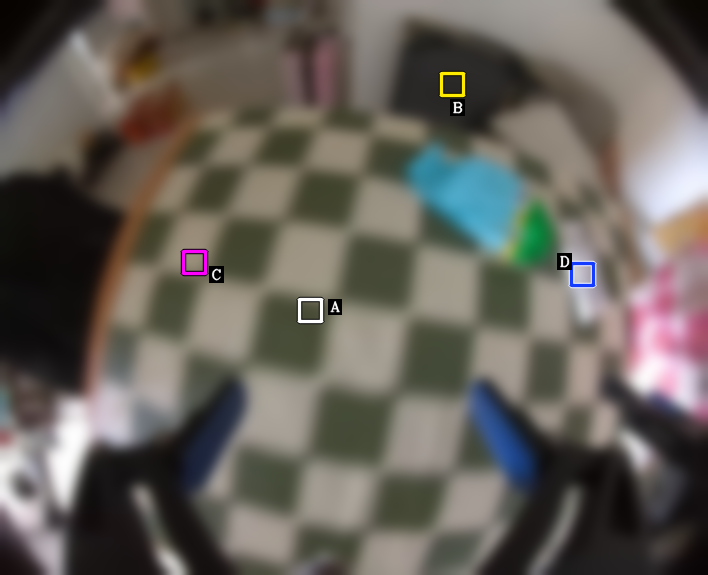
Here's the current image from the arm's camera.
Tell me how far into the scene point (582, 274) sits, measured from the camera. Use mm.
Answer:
305 mm
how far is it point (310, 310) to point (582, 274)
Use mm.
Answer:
392 mm
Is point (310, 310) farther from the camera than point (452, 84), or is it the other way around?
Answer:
point (452, 84)
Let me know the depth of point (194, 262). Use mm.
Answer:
284 mm
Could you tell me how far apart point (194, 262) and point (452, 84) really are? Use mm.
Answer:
965 mm
